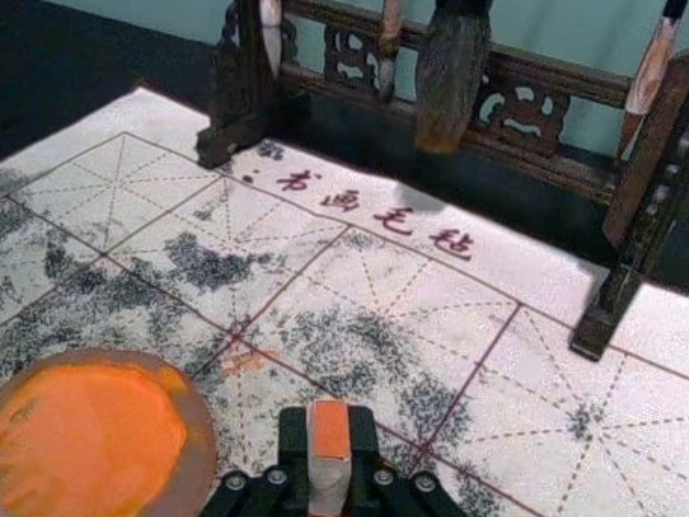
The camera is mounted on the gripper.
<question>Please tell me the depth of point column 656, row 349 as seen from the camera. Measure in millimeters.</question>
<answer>280 mm</answer>
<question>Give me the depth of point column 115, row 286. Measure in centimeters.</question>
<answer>30.3 cm</answer>
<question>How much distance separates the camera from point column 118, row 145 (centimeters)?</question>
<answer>40.6 cm</answer>
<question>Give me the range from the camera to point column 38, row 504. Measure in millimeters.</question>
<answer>203 mm</answer>
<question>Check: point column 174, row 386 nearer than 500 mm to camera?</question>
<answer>yes</answer>
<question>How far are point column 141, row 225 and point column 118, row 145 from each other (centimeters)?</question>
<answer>9.8 cm</answer>
